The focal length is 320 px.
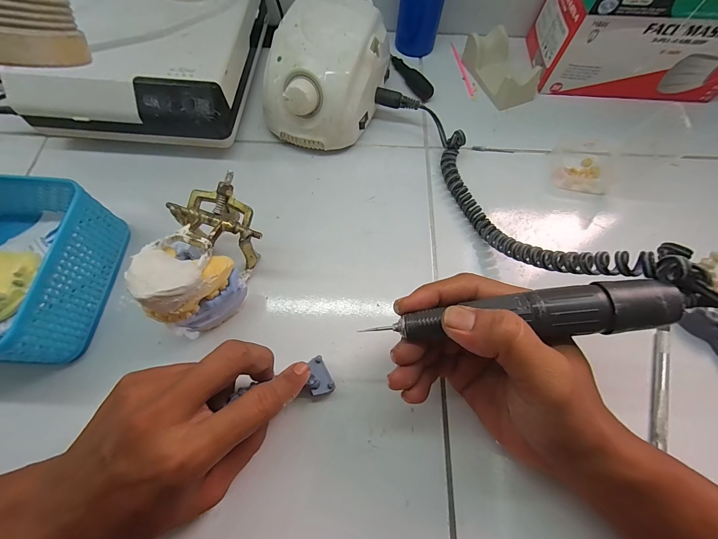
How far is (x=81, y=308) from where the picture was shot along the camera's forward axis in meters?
0.25

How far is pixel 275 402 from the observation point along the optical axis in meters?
0.19

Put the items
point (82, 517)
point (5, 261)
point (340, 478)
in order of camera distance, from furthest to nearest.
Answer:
point (5, 261)
point (340, 478)
point (82, 517)

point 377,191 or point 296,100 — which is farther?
point 377,191

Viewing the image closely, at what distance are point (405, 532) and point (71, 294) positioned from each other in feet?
0.96

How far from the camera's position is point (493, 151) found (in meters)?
0.34

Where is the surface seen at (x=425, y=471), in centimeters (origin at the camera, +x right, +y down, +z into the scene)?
(4.8, 14.5, 22.9)

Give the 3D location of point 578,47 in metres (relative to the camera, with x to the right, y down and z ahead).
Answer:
(0.221, -0.223, 0.320)

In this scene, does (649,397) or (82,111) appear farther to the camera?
(82,111)

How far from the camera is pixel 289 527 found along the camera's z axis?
0.697 feet

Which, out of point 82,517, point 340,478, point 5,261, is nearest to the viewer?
point 82,517

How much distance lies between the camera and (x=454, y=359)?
230 millimetres

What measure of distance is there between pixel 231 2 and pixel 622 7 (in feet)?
1.19

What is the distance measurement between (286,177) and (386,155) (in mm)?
108

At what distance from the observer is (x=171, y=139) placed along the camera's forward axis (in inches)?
12.18

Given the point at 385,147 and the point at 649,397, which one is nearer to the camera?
the point at 649,397

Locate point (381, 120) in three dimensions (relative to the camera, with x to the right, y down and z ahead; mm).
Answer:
(25, -164, 353)

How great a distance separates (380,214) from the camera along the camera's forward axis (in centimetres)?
31.0

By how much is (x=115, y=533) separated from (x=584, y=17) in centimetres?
51.7

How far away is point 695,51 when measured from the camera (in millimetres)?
312

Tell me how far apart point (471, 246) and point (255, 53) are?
315 mm

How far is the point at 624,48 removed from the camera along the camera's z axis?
31.7cm

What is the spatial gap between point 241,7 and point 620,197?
42.3 cm
